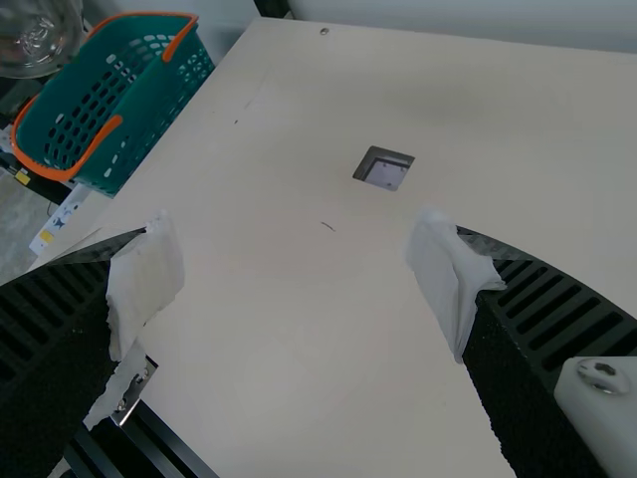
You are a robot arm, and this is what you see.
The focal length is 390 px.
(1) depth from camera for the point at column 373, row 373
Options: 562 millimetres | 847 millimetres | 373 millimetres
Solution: 373 millimetres
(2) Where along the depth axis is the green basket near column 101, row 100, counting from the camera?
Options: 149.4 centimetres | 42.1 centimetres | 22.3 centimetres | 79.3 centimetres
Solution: 79.3 centimetres
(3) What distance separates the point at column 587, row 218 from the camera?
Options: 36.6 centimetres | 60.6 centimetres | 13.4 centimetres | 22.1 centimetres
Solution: 36.6 centimetres
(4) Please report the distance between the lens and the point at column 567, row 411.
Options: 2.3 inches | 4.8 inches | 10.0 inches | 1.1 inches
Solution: 2.3 inches
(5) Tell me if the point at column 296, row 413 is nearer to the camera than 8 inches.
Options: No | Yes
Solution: No
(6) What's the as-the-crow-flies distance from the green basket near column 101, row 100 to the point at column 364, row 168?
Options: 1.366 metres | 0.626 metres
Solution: 0.626 metres
